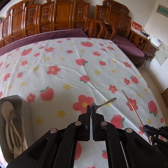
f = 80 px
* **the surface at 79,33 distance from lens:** 32.8 inches.
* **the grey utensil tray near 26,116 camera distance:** 6.1 inches.
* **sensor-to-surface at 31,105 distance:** 8.1 inches.
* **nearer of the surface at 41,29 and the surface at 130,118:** The surface at 130,118.
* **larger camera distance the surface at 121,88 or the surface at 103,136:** The surface at 121,88.
